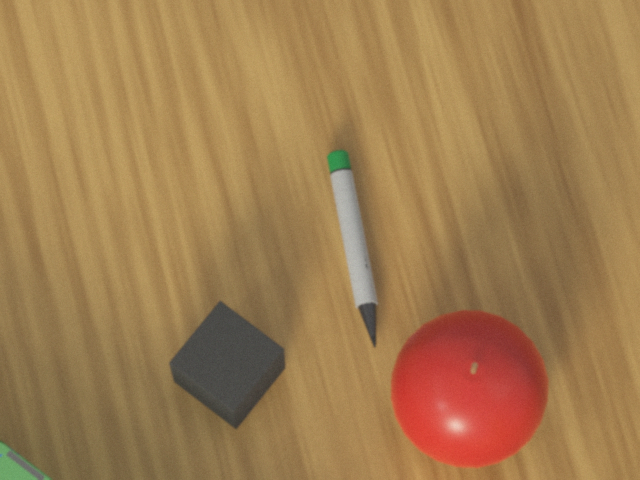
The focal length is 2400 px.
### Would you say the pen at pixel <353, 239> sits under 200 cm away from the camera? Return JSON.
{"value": true}

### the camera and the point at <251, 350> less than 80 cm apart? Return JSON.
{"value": false}

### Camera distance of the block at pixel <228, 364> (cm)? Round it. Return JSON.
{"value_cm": 106}

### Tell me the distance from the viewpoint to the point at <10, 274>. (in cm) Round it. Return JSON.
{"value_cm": 111}

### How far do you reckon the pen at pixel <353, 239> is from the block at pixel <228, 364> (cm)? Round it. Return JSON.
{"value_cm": 9}

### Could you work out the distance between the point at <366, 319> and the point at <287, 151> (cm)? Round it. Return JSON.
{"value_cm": 9}

